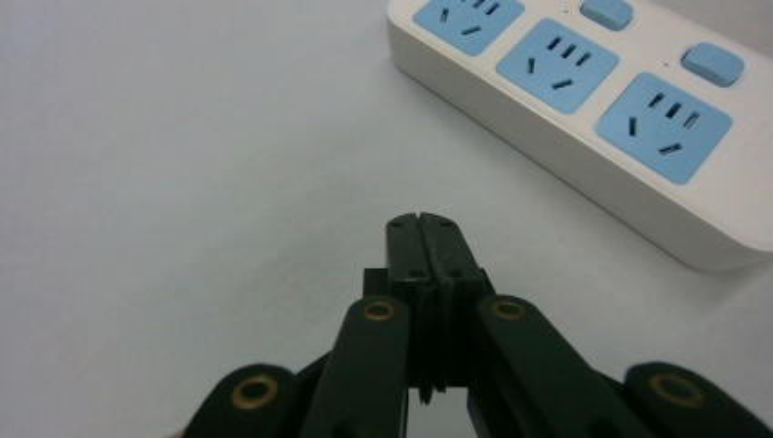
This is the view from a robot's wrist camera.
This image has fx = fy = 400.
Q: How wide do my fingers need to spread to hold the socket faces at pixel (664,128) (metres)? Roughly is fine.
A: I'd say 0.03 metres.
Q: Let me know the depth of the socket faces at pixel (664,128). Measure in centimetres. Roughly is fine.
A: 13 centimetres.
